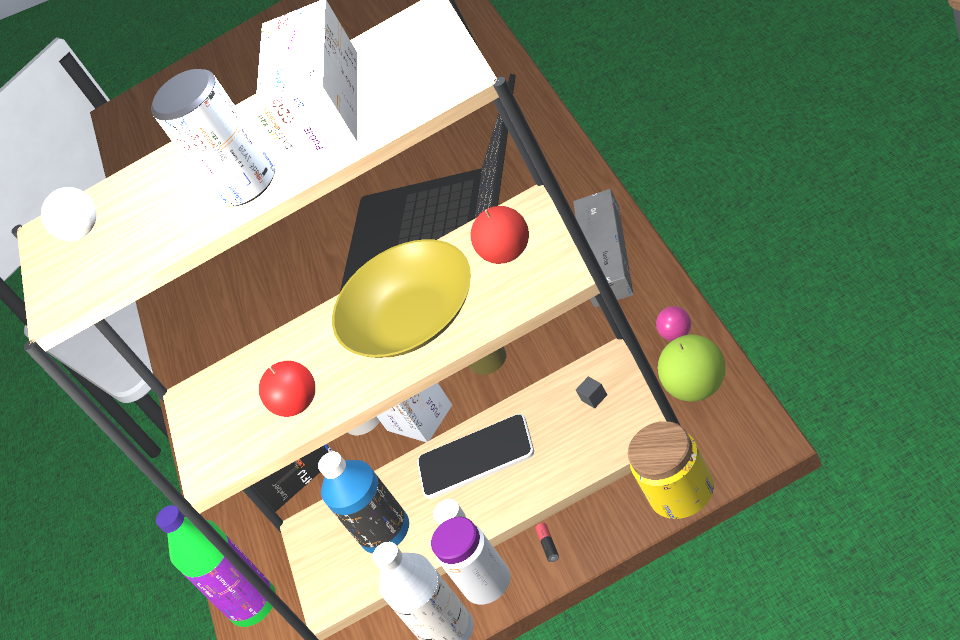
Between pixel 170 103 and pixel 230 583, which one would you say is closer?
pixel 170 103

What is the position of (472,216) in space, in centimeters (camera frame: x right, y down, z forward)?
(-1.1, -15.2, 216.9)

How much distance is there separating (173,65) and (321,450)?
1.155m

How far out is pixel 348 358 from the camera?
1638 millimetres

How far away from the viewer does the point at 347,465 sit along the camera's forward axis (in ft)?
5.743

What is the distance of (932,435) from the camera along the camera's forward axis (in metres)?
2.481

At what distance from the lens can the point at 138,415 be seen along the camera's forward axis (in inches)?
131.24

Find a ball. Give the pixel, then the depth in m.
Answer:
[673, 323], 1.841 m

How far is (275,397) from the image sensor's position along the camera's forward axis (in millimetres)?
1574

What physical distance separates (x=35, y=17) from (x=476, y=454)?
3529 millimetres

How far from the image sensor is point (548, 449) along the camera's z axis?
1.820 metres

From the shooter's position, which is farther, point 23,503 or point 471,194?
point 23,503

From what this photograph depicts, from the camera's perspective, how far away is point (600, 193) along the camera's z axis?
2.053 meters

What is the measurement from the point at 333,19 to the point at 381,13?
48.45 inches

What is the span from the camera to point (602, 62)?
11.468 ft

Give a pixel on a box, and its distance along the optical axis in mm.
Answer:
[307,83], 1358 mm

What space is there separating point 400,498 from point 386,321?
312 mm

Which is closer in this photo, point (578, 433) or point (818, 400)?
point (578, 433)

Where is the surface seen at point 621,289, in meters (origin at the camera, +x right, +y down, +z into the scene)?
(0.186, -0.040, 1.944)
